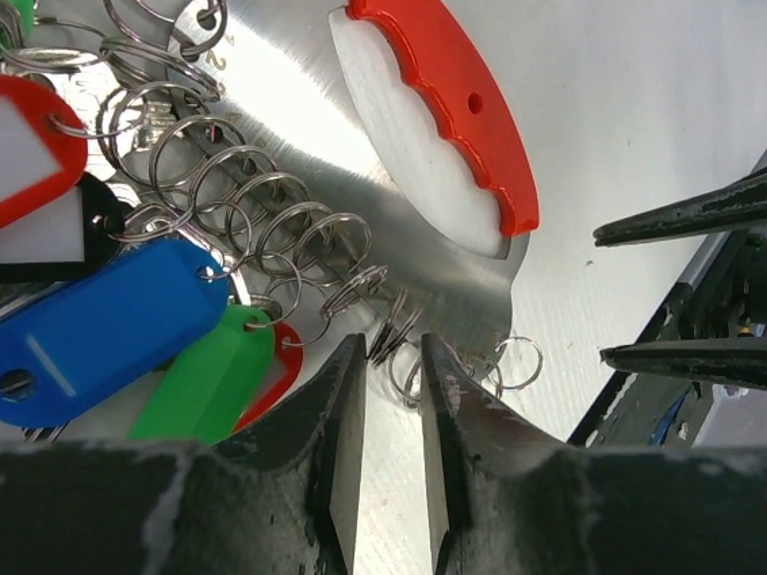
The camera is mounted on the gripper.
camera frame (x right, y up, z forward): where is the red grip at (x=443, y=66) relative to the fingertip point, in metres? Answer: (0.016, 0.083, 0.012)
